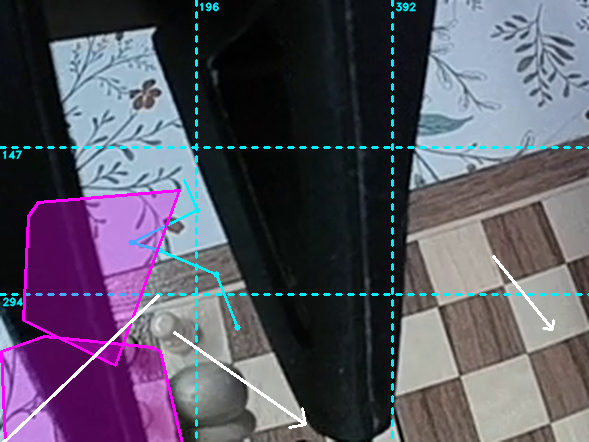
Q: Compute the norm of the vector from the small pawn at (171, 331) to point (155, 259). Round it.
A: ~6cm
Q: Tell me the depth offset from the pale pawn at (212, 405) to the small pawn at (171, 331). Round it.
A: ~19cm
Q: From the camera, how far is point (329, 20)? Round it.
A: ~7cm
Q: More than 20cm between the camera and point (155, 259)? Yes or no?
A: Yes
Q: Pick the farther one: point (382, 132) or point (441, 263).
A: Point (441, 263)
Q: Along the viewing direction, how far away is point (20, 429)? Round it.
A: ~30cm
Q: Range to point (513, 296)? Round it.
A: ~27cm
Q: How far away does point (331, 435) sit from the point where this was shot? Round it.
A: ~9cm
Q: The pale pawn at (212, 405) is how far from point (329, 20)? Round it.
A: ~5cm
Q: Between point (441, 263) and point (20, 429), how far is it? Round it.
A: ~21cm
